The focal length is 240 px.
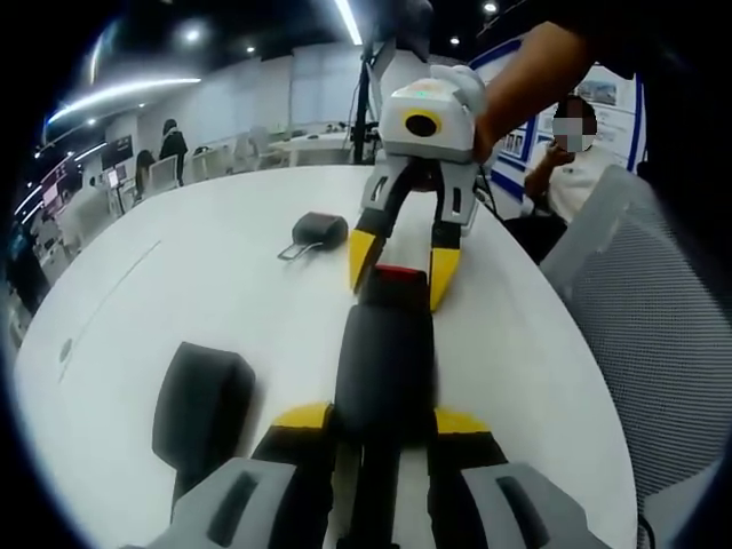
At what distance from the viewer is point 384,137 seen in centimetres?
17.2

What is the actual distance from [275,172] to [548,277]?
26.53 inches

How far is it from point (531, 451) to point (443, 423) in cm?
7.7

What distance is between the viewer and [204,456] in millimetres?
73

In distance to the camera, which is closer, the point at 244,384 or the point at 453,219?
the point at 244,384

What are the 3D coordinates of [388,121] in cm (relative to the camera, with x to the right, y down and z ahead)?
(0.9, -13.7, 15.5)

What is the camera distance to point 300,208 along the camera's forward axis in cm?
34.3

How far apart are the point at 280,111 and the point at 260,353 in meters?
4.430

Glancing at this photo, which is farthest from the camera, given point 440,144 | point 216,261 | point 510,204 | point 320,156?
point 320,156

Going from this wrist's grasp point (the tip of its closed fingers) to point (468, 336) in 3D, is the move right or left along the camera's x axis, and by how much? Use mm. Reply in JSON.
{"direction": "right", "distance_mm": 65}

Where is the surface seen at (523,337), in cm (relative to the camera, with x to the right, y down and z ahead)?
(11.9, 3.5, 17.0)

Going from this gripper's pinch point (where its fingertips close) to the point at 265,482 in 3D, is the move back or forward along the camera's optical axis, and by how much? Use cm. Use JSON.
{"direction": "back", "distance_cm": 6.8}

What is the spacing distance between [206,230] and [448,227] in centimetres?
33.7

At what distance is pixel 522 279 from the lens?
0.765 feet

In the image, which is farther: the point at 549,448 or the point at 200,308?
the point at 200,308

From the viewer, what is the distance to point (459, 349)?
0.161 m

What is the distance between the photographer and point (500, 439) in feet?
0.359

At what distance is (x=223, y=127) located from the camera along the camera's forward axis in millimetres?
2890

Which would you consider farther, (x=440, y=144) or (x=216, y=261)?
(x=216, y=261)

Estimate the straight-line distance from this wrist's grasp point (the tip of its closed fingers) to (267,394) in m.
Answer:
0.070

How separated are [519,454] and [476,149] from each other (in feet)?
0.791

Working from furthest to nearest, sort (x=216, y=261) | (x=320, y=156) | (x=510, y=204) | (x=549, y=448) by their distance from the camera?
(x=320, y=156), (x=510, y=204), (x=216, y=261), (x=549, y=448)

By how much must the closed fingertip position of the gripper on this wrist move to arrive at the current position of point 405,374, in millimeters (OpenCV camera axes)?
(10, -20, -2)

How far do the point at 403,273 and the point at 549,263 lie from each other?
0.712 feet

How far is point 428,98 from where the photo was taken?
0.130m

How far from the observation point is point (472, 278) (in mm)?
227

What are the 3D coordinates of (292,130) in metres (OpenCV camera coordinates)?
(-1.390, -2.698, 3.125)
